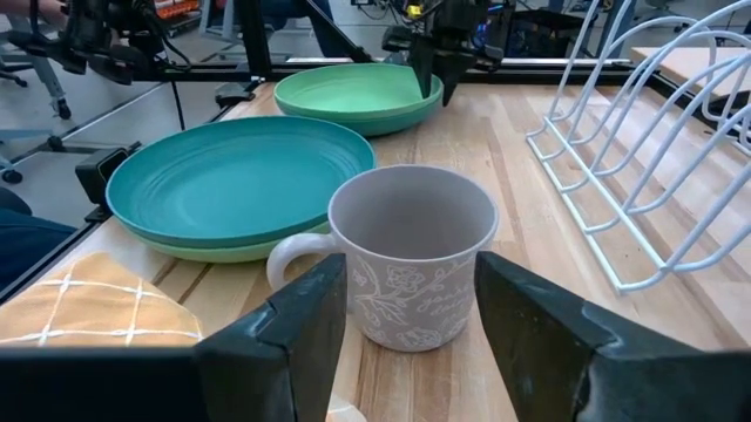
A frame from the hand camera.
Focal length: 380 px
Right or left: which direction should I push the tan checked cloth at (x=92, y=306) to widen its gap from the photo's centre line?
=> left
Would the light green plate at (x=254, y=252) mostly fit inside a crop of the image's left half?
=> yes
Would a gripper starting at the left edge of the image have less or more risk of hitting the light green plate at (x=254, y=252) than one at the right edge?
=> more
